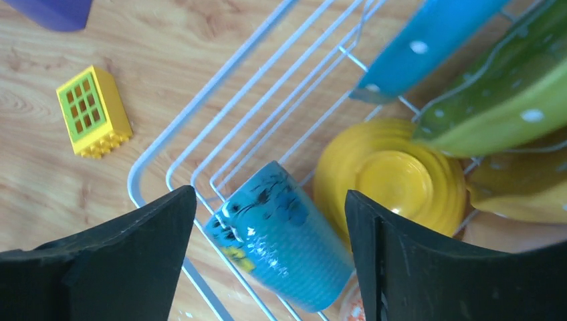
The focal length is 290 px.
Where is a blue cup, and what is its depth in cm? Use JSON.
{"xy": [268, 229], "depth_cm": 18.9}
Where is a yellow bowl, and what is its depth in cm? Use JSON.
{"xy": [372, 163], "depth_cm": 21.1}
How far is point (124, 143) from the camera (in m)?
0.37
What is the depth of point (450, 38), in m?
0.13
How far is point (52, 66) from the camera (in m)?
0.42
